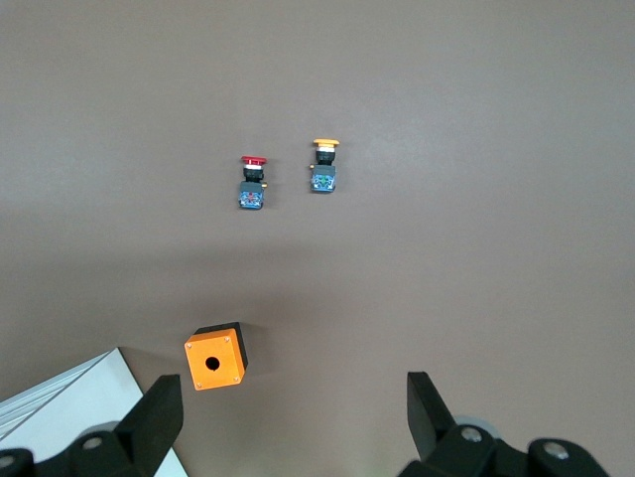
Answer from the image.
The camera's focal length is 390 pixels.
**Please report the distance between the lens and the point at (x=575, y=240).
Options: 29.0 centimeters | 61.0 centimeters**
61.0 centimeters

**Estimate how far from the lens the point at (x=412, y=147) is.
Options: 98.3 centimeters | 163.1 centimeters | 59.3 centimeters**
59.3 centimeters

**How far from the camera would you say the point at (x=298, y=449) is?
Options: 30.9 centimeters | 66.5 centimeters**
66.5 centimeters

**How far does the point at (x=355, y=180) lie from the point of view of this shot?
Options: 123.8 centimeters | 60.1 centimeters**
60.1 centimeters

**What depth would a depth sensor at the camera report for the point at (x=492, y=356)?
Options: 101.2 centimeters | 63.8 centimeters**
63.8 centimeters

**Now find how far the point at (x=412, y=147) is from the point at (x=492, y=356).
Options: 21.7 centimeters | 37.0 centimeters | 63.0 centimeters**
37.0 centimeters

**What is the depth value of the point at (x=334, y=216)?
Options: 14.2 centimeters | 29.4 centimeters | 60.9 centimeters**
60.9 centimeters

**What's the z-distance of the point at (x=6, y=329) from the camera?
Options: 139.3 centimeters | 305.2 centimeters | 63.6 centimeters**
63.6 centimeters

